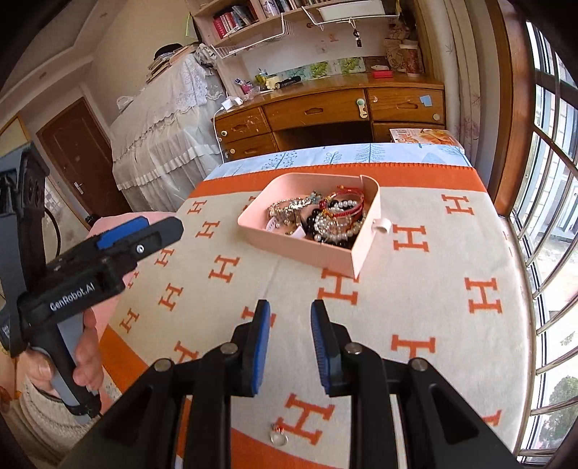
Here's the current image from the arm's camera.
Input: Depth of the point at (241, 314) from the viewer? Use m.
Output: 0.257 m.
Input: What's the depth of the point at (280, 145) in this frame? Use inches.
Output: 42.3 in.
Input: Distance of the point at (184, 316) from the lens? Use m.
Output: 0.281 m.
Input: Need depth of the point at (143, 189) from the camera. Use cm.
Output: 156.7 cm.
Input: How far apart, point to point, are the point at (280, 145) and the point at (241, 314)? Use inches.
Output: 40.6 in.
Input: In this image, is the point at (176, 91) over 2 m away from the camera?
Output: No.
